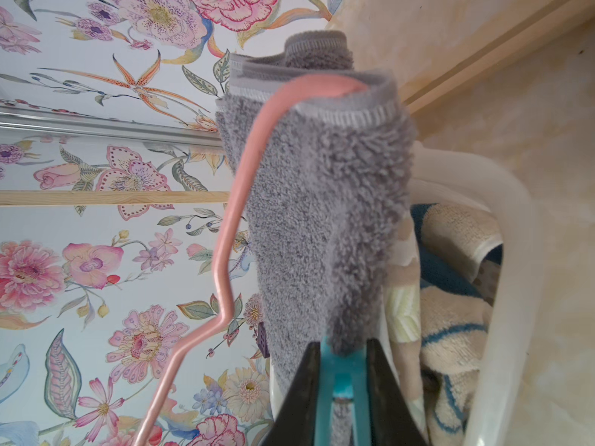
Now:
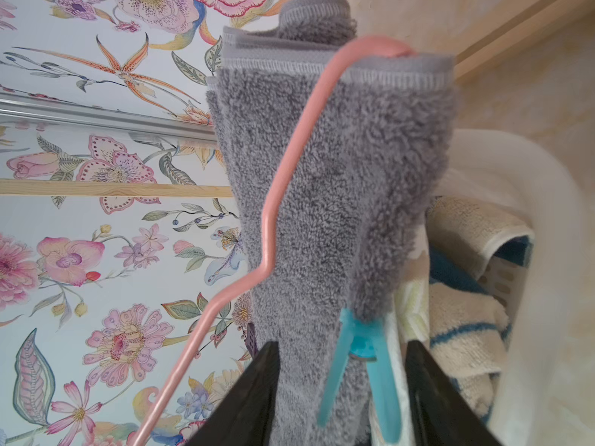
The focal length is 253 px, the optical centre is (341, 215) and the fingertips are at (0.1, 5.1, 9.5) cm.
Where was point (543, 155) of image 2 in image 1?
[509, 178]
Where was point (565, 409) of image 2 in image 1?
[554, 404]
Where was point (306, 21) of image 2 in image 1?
[313, 53]
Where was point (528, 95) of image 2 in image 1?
[517, 106]
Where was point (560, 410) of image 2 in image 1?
[550, 405]
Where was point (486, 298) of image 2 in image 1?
[476, 301]
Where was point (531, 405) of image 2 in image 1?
[503, 401]
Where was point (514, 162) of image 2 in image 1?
[486, 183]
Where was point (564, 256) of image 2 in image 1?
[528, 269]
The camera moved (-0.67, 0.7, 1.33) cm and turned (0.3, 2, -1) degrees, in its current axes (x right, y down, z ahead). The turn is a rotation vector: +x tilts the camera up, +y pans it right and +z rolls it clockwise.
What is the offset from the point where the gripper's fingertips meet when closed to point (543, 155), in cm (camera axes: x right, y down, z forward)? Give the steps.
Match in image 1: (509, 178)
Lens distortion: small
With the camera's turn undone = (509, 178) rotated by (-0.3, -2, 1) degrees = (497, 183)
Disparity in x = 497 - 543 = -46 px
Pixels from centre = 497 - 341 = 156 px
Depth = (focal length * move right - pixels from centre * move ahead) / disparity = (253 * (-0.67) - 156 * 1.33) / (-46) = (-169.51 - 207.48) / (-46) = -376.99 / (-46) = 8.2 cm
Right of the camera ~ 6.6 cm
Down from the camera ~ -1.8 cm
From the fingertips = (right, down, depth) - fingertips = (6.6, -1.8, 8.2) - (0.1, 5.1, 9.5) = (6.5, -6.9, -1.3) cm
Is that point where the fingertips would close? no
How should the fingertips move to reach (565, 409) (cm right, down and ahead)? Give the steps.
Match in image 1: (554, 404)
Lens distortion: small
With the camera's turn undone = (554, 404) rotated by (-0.3, -2, 1) degrees = (537, 404)
Disparity in x = 537 - 565 = -28 px
Pixels from centre = 537 - 341 = 196 px
Depth = (focal length * move right - pixels from centre * move ahead) / disparity = (253 * (-0.67) - 196 * 1.33) / (-28) = (-169.51 - 260.68) / (-28) = -430.19 / (-28) = 15.4 cm
Right of the camera ~ 13.6 cm
Down from the camera ~ 11.0 cm
From the fingertips = (right, down, depth) - fingertips = (13.6, 11.0, 15.4) - (0.1, 5.1, 9.5) = (13.5, 5.9, 5.9) cm
Is that point where the fingertips would close? no
